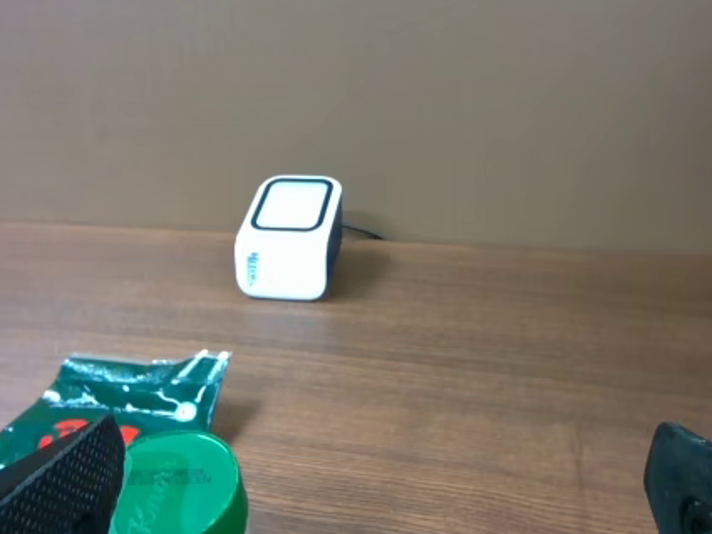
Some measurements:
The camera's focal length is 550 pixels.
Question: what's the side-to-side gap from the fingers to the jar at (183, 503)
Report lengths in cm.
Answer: Left: 6.0 centimetres.

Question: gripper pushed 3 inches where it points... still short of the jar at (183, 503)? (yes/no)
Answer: No.

